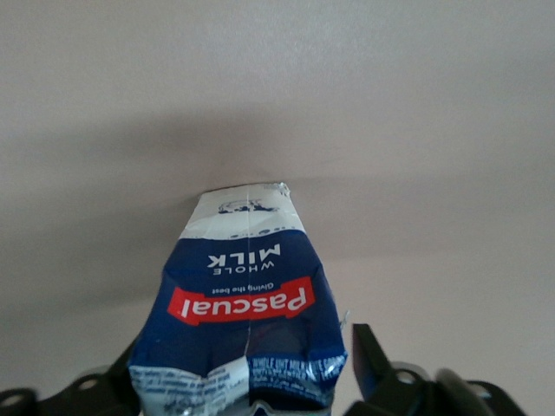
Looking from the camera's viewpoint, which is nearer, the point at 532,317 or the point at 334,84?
the point at 334,84

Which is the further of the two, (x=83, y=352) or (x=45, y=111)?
(x=83, y=352)

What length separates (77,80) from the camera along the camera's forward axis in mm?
244

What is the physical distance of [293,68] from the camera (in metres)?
0.26

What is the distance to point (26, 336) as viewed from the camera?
0.31 metres

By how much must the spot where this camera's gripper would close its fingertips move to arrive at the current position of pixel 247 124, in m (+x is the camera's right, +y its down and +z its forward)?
(-0.015, -0.128, 0.104)

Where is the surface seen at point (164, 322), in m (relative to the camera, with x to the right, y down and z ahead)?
(-0.040, 0.040, 0.117)

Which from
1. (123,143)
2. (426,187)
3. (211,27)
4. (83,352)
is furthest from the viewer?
(83,352)

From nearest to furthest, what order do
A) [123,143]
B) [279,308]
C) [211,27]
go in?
[279,308] < [211,27] < [123,143]

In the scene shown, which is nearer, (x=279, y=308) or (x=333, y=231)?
(x=279, y=308)

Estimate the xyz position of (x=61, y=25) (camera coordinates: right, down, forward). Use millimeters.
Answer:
(-152, -128, 231)

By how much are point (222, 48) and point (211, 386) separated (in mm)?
229

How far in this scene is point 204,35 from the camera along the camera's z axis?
243 millimetres

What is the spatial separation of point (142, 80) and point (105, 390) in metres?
0.22

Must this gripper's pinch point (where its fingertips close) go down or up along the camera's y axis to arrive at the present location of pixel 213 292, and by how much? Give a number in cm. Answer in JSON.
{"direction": "up", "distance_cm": 2.7}

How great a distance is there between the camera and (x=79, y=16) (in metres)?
0.23

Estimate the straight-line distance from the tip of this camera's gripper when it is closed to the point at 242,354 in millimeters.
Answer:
65

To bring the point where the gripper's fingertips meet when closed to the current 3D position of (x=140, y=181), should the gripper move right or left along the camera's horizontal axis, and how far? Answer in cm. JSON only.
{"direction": "left", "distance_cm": 10.3}

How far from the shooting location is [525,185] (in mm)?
313

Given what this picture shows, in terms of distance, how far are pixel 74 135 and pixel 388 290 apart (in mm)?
314

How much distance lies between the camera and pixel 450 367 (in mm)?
385

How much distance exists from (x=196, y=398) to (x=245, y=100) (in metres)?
0.22

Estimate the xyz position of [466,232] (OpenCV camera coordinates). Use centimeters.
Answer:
(18.1, 2.3, 32.4)

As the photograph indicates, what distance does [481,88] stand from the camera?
277 millimetres

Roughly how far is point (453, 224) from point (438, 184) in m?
0.05

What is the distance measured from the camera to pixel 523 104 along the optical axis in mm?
285
